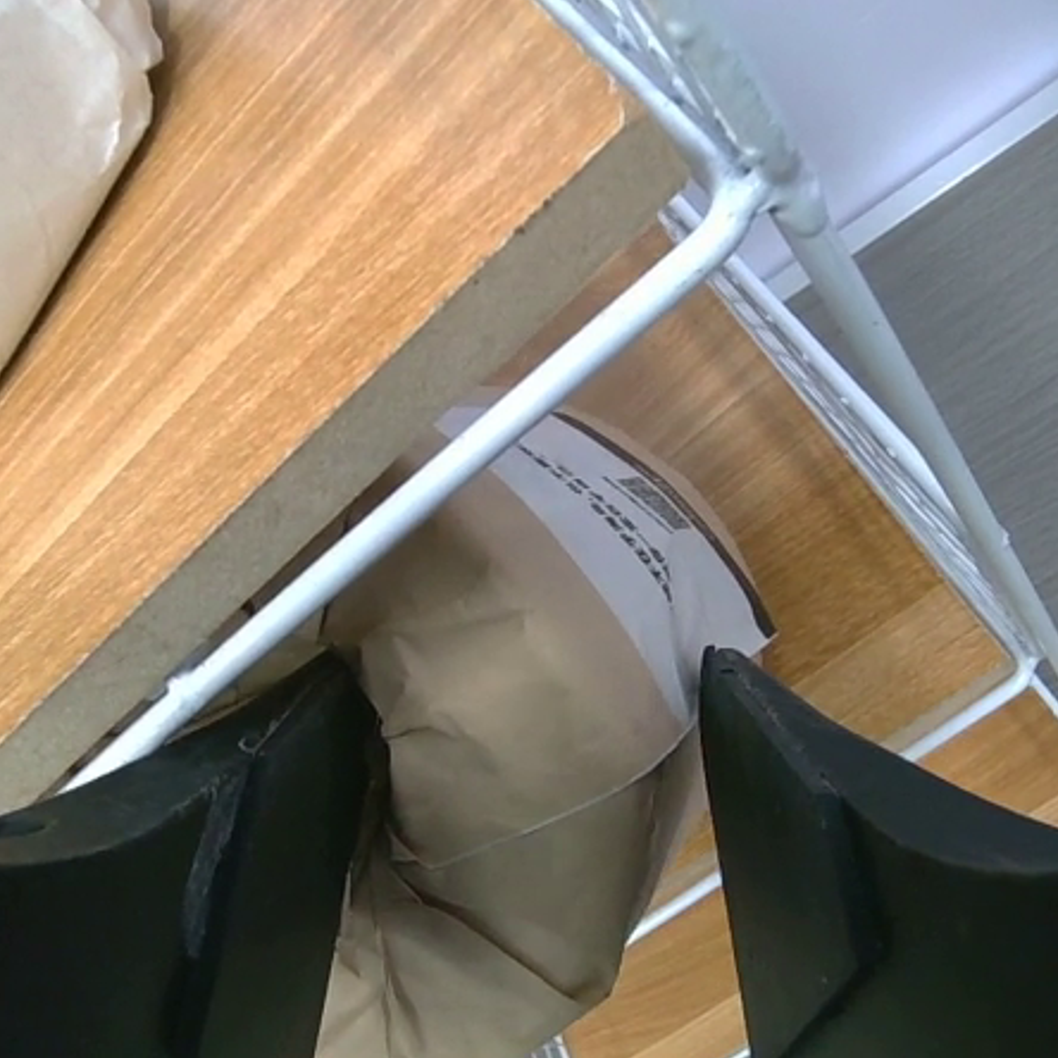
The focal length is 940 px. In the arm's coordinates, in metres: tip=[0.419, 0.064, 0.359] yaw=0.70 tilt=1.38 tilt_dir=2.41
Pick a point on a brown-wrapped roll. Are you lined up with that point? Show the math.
Brown-wrapped roll: pixel (544, 804)
Where the gripper would land if lowered vertically: (529, 673)
Gap right in the picture ≈ 0.015 m
Gap up in the picture ≈ -0.024 m
Picture right, in the arm's axes = (cos(yaw), sin(yaw)) = (cos(0.70), sin(0.70)) = (0.765, 0.644)
Picture up, in the arm's axes = (-sin(yaw), cos(yaw)) = (-0.644, 0.765)
Move = gap right * picture right + gap up * picture up = 0.015 * (0.765, 0.644) + (-0.024) * (-0.644, 0.765) = (0.027, -0.009) m
Target = tip + move = (0.419, 0.064) + (0.027, -0.009) = (0.446, 0.055) m
Length of the move = sqrt(0.027^2 + (-0.009)^2) = 0.028 m
Lined up (within 0.02 m)? 0.028 >= 0.02, so no
